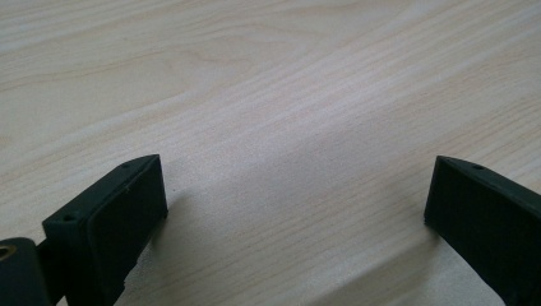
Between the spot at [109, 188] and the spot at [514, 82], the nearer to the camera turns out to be the spot at [109, 188].
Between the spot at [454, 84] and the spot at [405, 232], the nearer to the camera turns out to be the spot at [405, 232].
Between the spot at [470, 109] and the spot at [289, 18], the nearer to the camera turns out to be the spot at [470, 109].
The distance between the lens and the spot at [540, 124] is 0.113m.
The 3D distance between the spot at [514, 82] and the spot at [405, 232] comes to 0.091m.
